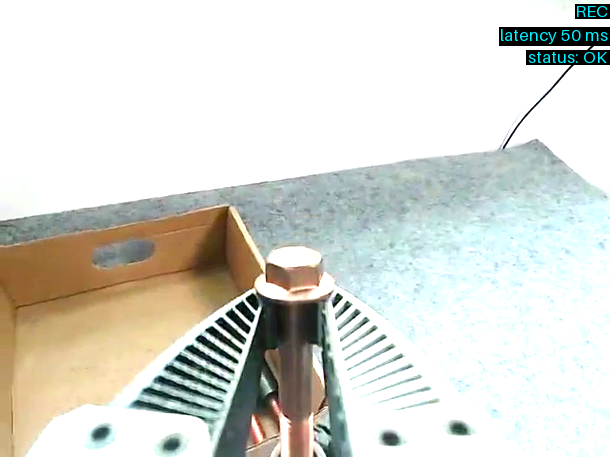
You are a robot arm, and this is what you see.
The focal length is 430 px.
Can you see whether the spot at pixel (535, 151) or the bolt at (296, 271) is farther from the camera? The spot at pixel (535, 151).
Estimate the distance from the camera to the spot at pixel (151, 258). 351 millimetres.
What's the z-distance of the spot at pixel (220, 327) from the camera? 102 millimetres.
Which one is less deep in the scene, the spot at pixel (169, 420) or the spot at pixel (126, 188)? The spot at pixel (169, 420).
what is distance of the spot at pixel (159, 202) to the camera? 448 millimetres.
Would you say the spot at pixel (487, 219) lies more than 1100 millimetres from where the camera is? No.
